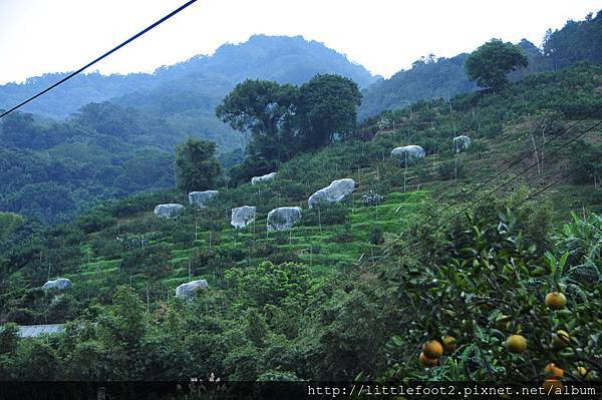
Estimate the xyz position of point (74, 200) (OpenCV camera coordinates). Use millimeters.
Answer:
(-17153, 0, 43812)

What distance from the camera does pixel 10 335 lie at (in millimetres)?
8477

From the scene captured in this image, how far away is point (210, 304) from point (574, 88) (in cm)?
2042

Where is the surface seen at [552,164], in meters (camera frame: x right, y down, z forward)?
(7.80, -1.09, 17.94)

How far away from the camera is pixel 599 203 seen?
13.8 metres

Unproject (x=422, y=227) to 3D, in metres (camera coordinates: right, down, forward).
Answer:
(1.38, 0.31, 6.54)

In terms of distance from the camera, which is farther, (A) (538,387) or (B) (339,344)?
(B) (339,344)

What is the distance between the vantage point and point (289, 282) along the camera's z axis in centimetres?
1312

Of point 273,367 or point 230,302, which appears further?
point 230,302

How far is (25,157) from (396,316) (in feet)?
156

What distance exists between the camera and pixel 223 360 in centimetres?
722

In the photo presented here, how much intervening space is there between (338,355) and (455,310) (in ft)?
14.7

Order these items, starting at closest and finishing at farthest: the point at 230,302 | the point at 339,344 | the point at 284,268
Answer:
the point at 339,344
the point at 230,302
the point at 284,268

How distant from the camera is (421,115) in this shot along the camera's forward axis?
96.5 ft

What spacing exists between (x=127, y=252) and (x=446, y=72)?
1662 inches

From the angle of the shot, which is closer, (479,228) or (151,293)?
(479,228)

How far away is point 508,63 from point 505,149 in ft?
33.8

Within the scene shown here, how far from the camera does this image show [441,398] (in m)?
1.97

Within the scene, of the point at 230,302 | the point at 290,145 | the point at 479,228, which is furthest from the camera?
the point at 290,145

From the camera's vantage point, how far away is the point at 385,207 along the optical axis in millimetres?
18422

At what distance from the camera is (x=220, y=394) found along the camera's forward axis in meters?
6.31

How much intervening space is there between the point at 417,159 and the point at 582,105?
6.14 m

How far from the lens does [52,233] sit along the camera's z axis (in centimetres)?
2441
